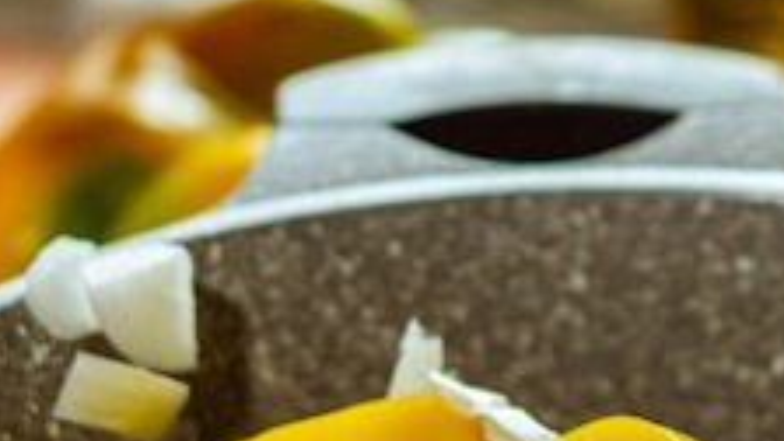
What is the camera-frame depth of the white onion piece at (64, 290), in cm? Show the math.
Opposite edges: (60, 236), (59, 341)
True span across the view ≈ 3.2 cm
Apparent span = √((60 − 59)² + (341 − 236)²) = 105 px
Focal length ≈ 2750 px
Distance = focal length × true span / apparent span = 2750 × 3.2 / 105 = 83.8 cm
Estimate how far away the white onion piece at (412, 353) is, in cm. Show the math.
Opposite edges: (414, 318), (394, 397)
True span across the view ≈ 2.7 cm
Apparent span = √((414 − 394)² + (397 − 318)²) = 81 px
Distance = focal length × true span / apparent span = 2750 × 2.7 / 81 = 91.7 cm
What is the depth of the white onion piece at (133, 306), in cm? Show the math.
Opposite edges: (152, 238), (153, 370)
True span across the view ≈ 4.1 cm
Apparent span = √((153 − 152)² + (370 − 238)²) = 132 px
Distance = focal length × true span / apparent span = 2750 × 4.1 / 132 = 85.4 cm
